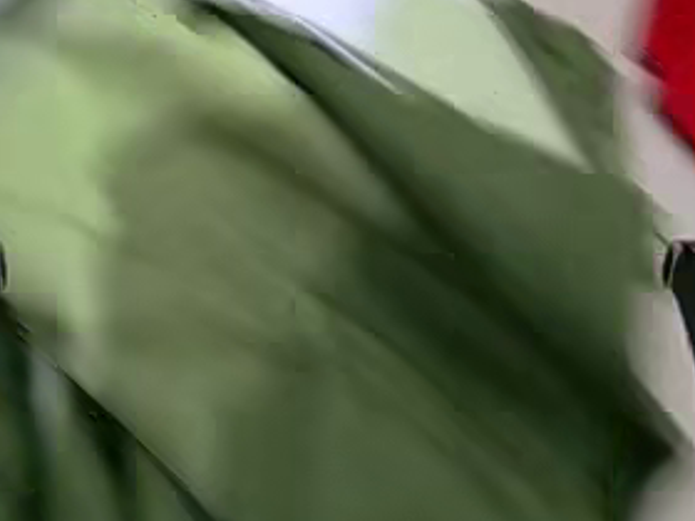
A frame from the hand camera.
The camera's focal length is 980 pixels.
The camera is separated from pixel x=529, y=177 by twenty centimetres.
The distance from the camera to pixel x=65, y=393 is nineteen centimetres.
The photo places pixel x=256, y=249 at a depth of twenty-one centimetres.
The distance from the camera to pixel x=40, y=222 comes out to nineteen centimetres.
The depth of pixel x=557, y=251 is twenty centimetres.
